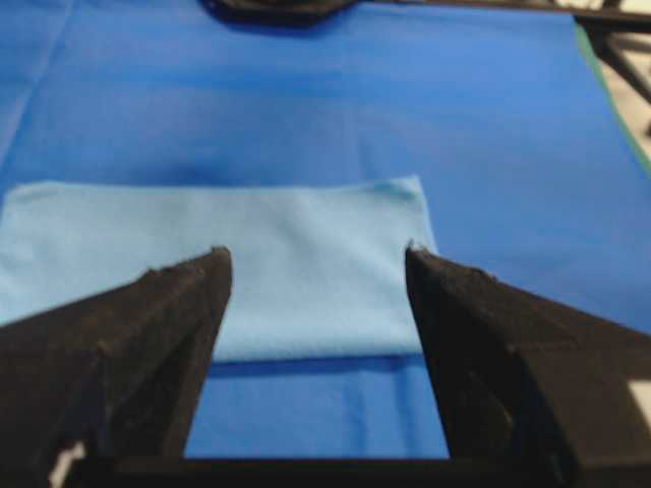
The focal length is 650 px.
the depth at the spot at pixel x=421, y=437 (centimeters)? Roughly 35 cm.
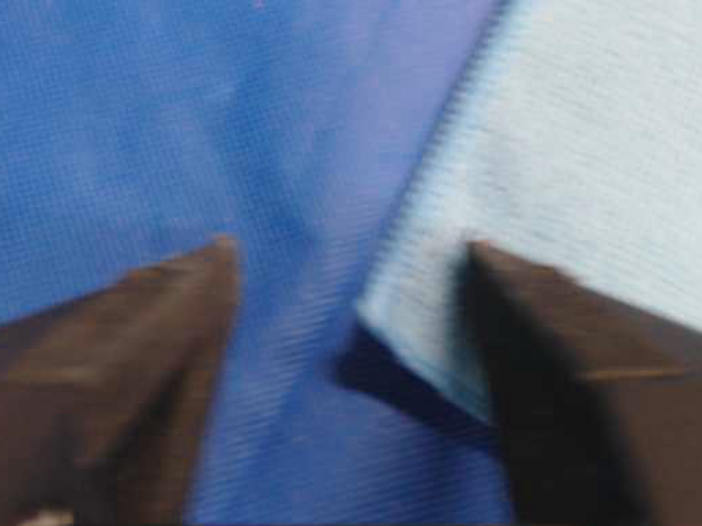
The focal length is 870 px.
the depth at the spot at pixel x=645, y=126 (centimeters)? Roughly 16 cm.
